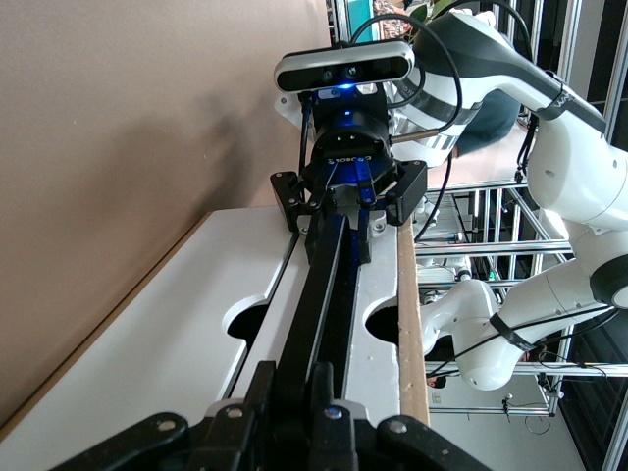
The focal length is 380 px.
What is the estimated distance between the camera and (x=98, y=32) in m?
0.268

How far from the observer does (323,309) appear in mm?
178

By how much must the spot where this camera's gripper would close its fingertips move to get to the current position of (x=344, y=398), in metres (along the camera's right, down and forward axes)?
(0.023, 0.011, 0.009)

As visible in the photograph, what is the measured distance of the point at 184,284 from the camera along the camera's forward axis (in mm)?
284

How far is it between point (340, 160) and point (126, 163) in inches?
6.55

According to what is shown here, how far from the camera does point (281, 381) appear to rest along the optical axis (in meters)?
0.144

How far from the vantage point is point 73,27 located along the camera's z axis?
247 millimetres

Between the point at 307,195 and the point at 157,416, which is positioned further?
the point at 307,195

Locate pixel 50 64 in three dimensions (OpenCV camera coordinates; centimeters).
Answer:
(-16.2, -10.7, 22.9)

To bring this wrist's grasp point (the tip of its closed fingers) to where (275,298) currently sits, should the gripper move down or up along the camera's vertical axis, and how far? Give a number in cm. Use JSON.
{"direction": "up", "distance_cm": 2.3}

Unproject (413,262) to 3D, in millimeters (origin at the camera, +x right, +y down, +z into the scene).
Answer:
(68, 16, 266)

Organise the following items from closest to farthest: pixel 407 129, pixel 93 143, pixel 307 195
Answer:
1. pixel 93 143
2. pixel 307 195
3. pixel 407 129

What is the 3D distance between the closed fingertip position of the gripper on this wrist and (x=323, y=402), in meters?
0.040

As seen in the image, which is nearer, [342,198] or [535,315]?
[342,198]

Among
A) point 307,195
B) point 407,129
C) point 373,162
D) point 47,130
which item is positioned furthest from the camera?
point 407,129

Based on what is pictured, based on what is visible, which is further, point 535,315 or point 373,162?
point 535,315

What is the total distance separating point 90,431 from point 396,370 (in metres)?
0.153

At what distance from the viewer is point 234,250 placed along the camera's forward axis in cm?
31.6

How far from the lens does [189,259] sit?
12.34 inches

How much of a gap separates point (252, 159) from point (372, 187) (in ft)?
0.965

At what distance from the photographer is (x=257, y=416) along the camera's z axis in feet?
0.398

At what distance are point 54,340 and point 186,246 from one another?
13.0 cm

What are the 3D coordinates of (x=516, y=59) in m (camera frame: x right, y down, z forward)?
(0.216, -0.196, 0.409)

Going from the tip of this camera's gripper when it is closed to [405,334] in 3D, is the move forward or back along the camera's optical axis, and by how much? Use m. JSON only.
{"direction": "forward", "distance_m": 0.042}

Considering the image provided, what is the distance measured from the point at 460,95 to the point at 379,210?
20.0 centimetres

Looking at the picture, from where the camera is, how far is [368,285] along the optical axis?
9.84 inches

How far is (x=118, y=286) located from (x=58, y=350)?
0.198ft
